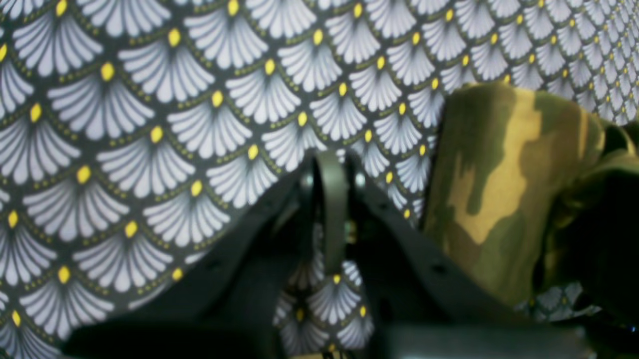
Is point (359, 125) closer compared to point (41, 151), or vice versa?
point (41, 151)

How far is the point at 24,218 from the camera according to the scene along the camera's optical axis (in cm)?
9.6

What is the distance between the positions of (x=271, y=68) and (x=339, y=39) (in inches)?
1.47

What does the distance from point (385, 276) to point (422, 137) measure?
0.10 metres

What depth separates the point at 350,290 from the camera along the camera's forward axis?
0.15m

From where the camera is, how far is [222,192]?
0.12 m

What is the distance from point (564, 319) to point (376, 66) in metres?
0.25

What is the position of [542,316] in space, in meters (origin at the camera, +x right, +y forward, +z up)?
(0.168, 0.207, -0.104)

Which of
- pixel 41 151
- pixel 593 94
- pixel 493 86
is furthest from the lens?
pixel 593 94

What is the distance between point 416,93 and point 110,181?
151mm

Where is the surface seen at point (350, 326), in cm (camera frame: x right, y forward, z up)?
(1.4, 14.8, -7.9)

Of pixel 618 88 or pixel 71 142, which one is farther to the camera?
pixel 618 88

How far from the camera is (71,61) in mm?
97

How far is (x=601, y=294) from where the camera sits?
15.3cm

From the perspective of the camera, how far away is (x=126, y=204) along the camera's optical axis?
0.11 meters

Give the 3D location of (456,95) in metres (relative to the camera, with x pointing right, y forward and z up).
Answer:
(0.073, 0.151, 0.048)

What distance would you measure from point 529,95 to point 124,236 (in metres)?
0.19

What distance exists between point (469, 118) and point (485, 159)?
0.02 m

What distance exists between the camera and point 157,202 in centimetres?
11.0

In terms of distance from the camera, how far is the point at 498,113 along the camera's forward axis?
0.13 meters

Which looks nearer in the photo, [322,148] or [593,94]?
[322,148]

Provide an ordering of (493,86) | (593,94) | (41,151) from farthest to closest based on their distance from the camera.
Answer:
(593,94) → (493,86) → (41,151)

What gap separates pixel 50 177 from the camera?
9.7cm
